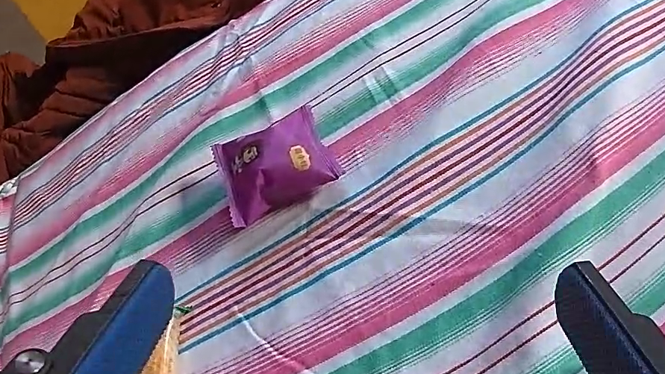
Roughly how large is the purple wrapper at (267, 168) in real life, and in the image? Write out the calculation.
Actual span ≈ 5.9 cm
Opposite edges: (226, 187), (324, 144)
Span in pixels = √((324 - 226)² + (187 - 144)²) = 107 px
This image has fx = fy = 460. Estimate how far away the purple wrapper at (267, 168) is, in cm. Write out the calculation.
Distance from the camera = focal length × actual span / span in pixels = 460 × 5.9 / 107 = 25.4 cm
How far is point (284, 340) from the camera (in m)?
0.206
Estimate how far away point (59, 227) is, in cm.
31.1
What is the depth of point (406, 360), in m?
0.181
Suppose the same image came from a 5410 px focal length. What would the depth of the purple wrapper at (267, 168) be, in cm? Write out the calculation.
Distance from the camera = focal length × actual span / span in pixels = 5410 × 5.9 / 107 = 298.3 cm
